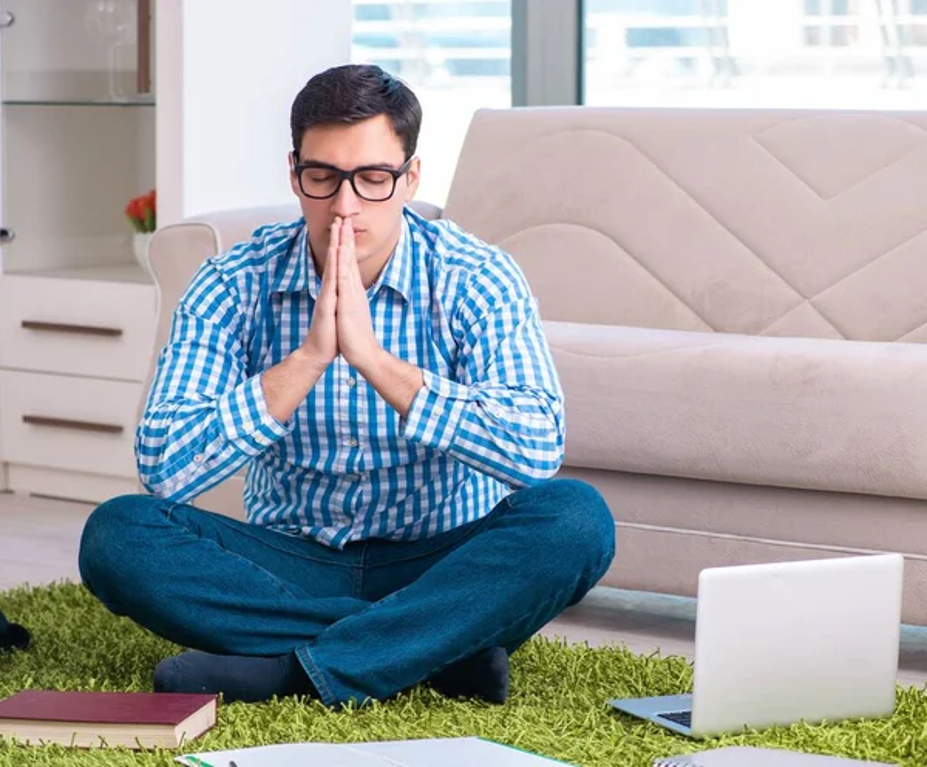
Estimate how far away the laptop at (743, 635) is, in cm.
298.7
